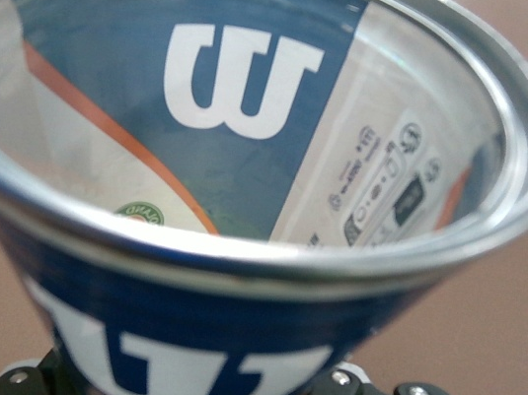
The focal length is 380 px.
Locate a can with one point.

(203, 208)

